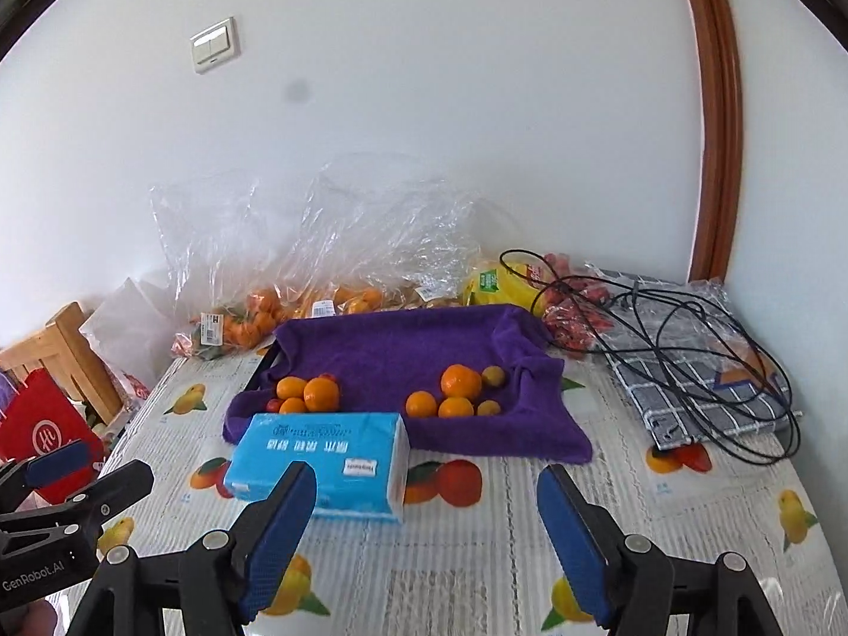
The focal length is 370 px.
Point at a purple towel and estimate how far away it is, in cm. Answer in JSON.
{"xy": [381, 356], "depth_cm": 48.1}
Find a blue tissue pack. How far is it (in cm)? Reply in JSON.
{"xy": [358, 455], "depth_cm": 28.6}
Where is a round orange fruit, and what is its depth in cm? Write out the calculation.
Pixel: (460, 383)
Edges: (440, 379), (481, 384)
Apparent size = √((481 − 440)² + (384 − 379)²) = 41 px
Actual size ≈ 4.3 cm
Depth = focal length × actual size / apparent size = 370 × 4.3 / 41 = 38.8 cm
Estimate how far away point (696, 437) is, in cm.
29.1
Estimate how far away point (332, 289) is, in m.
0.521
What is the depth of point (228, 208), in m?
0.418
